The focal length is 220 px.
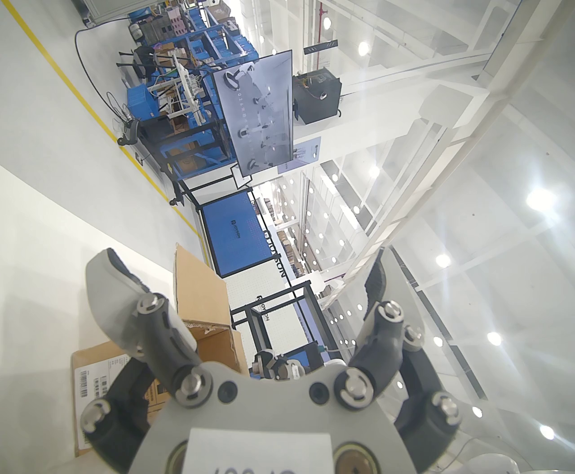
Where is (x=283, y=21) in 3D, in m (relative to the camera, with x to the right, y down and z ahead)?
(0.184, -4.775, 4.384)

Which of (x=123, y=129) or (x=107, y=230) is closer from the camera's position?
(x=107, y=230)

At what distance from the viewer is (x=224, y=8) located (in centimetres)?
432.6

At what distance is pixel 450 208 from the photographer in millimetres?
4150

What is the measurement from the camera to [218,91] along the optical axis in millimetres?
2108

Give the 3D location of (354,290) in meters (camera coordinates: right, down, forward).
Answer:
(2.382, 1.488, 6.418)

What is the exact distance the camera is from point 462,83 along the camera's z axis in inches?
119.17

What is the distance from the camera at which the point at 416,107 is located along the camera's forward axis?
359.3 centimetres

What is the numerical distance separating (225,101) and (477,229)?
4.784 meters

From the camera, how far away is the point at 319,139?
3.506 meters

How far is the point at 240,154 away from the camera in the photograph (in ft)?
9.165

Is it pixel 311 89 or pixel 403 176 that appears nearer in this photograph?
pixel 311 89

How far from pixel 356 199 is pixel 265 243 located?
3.299m

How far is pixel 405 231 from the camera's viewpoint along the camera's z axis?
17.154 feet

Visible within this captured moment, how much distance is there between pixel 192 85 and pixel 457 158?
182.06 inches

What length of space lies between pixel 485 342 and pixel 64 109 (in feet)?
23.319

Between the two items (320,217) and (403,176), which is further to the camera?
(320,217)

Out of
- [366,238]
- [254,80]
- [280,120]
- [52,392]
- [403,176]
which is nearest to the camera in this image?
[52,392]

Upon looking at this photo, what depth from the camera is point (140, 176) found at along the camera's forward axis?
7.327 feet

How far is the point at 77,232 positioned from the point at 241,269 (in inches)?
125.48

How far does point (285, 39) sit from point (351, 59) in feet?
5.498

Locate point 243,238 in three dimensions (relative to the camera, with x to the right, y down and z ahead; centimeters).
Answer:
(-55.0, -4.3, 375.9)

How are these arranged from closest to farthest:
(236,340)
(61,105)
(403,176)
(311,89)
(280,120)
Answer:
(236,340), (61,105), (280,120), (311,89), (403,176)
